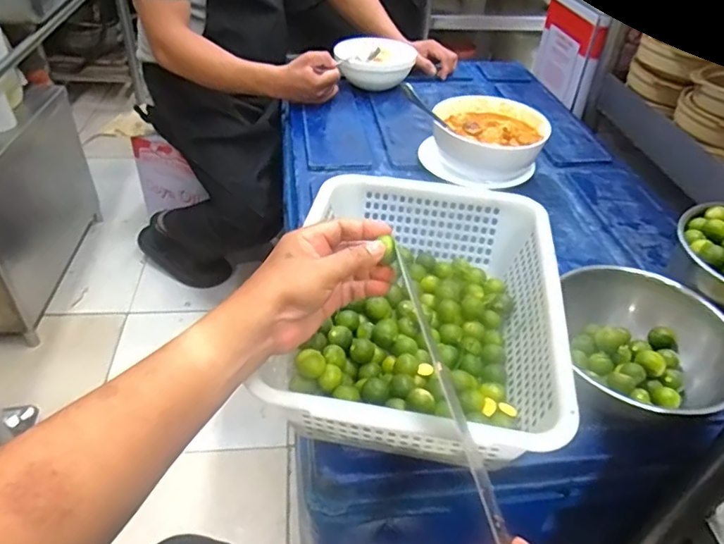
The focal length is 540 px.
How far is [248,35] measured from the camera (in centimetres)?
117.5

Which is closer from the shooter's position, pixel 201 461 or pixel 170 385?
pixel 170 385

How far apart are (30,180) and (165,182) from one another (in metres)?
0.31

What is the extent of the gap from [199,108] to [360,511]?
0.91 meters

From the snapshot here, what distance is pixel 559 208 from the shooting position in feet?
2.75

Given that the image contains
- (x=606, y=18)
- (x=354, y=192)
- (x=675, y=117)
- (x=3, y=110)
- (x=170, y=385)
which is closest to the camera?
(x=170, y=385)

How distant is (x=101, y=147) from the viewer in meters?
1.88

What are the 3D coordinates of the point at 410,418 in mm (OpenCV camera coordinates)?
(38, 116, 430)

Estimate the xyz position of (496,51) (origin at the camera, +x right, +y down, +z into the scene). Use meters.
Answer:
(0.499, -0.817, 2.015)

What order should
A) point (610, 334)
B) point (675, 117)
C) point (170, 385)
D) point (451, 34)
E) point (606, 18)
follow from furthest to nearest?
point (451, 34), point (606, 18), point (675, 117), point (610, 334), point (170, 385)

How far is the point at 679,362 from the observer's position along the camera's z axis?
0.57 m

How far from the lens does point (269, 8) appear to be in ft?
3.85

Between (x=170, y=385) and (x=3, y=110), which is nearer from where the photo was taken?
(x=170, y=385)

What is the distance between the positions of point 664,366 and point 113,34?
2.24 metres

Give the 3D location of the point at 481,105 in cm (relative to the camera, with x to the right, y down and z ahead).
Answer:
(20.5, -28.7, 93.6)

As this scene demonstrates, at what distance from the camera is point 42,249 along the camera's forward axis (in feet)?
4.22

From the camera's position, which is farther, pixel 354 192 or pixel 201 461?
pixel 201 461

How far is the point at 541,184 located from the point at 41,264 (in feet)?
3.73

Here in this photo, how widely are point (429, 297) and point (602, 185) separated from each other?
1.481 ft

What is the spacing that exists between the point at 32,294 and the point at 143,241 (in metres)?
0.32

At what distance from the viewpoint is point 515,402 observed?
52.0 centimetres

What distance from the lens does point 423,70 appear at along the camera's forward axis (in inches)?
46.79

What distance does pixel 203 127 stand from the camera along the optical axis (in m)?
1.16
